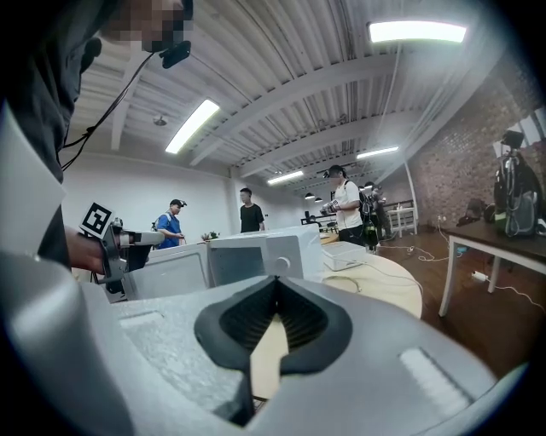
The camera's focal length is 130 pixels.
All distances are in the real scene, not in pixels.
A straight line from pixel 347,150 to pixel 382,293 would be 4289 millimeters long.
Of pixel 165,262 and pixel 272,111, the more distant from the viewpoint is pixel 272,111.
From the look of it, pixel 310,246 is 365 millimeters from the camera.
